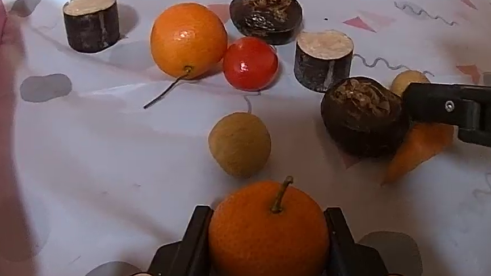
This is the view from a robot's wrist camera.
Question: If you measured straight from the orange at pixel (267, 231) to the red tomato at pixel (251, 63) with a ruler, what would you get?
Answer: Roughly 101 millimetres in a straight line.

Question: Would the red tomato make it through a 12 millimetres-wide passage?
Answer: nope

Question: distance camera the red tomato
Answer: Looks like 174 millimetres.

